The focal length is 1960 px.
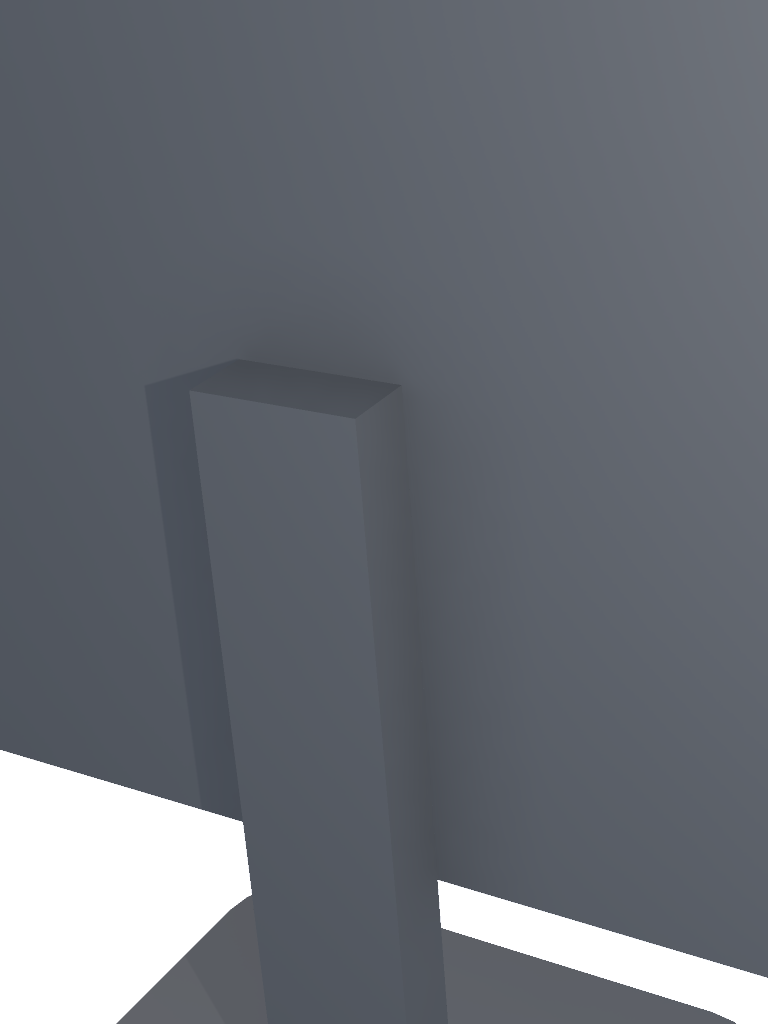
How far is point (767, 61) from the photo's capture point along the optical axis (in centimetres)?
45.5

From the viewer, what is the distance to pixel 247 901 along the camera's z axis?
2.568 feet

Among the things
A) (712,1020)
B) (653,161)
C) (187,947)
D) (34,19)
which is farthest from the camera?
(187,947)

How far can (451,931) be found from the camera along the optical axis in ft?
2.483

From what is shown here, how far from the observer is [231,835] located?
841mm

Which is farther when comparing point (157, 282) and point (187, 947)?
point (187, 947)

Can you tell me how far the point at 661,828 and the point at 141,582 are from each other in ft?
0.611

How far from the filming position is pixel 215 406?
552 mm

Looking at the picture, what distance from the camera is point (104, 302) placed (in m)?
0.594

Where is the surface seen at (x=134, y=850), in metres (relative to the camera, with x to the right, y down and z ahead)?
(-0.106, 0.144, 0.836)

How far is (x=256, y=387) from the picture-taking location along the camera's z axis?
55.3 cm

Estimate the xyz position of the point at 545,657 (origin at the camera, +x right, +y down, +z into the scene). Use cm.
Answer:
(4.6, 4.2, 56.3)

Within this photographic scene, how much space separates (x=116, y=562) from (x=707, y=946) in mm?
222

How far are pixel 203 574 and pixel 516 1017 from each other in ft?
0.701

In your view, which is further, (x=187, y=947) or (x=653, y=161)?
(x=187, y=947)

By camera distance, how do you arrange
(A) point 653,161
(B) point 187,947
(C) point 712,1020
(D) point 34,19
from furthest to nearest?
(B) point 187,947 > (C) point 712,1020 > (D) point 34,19 > (A) point 653,161

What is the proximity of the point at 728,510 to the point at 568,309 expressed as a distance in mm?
67

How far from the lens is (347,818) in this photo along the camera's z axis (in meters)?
0.595

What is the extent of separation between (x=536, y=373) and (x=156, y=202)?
126 millimetres

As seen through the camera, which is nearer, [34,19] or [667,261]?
[667,261]

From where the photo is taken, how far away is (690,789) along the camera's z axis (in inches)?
21.91

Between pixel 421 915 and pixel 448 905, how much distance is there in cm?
17.5

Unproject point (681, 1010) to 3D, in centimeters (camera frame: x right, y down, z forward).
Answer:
(10.7, 17.9, 70.7)
